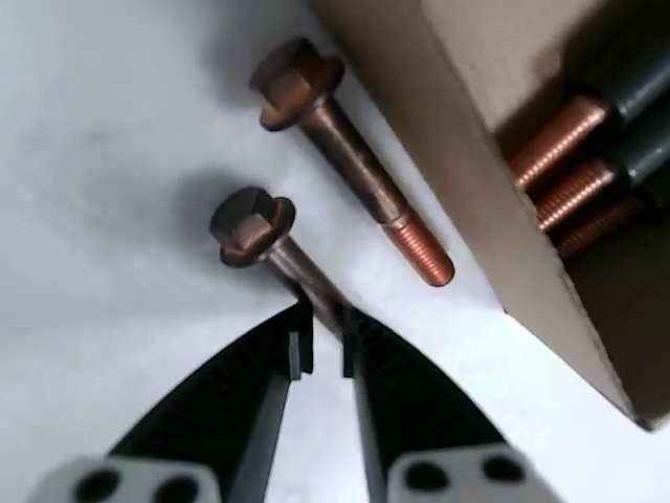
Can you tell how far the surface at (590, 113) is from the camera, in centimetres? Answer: around 12.1 cm
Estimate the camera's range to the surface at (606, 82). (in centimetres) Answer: around 11.6 cm
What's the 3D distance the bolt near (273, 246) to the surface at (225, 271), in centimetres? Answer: around 2.5 cm
